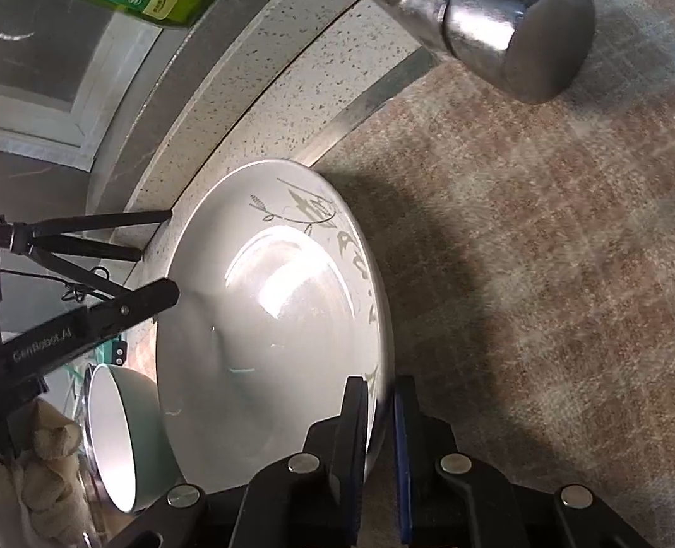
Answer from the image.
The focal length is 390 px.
the spot at pixel (566, 472) z distance from camera	9.3 centimetres
the plate at (276, 343) distance from viewpoint	18.2 centimetres
the pale green bowl at (118, 435) z distance from camera	26.3 centimetres
closer to viewer the spot at pixel (441, 246) vs the spot at pixel (271, 439)	the spot at pixel (441, 246)
the plate at (276, 343) to the pale green bowl at (118, 435) dist	19.9 centimetres
the spot at pixel (64, 148) ↔ the spot at pixel (495, 444) distance	56.7 centimetres
estimated depth of the spot at pixel (124, 214)	37.6 centimetres
